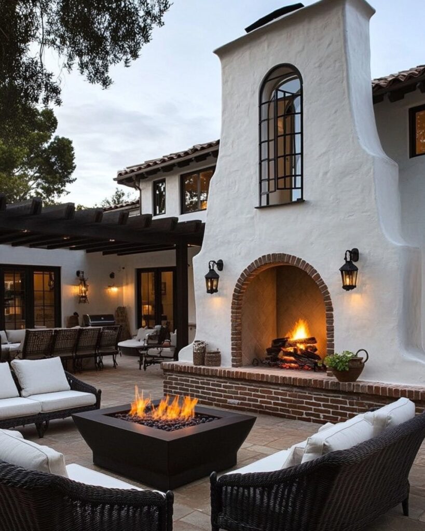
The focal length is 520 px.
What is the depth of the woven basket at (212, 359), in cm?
853.9
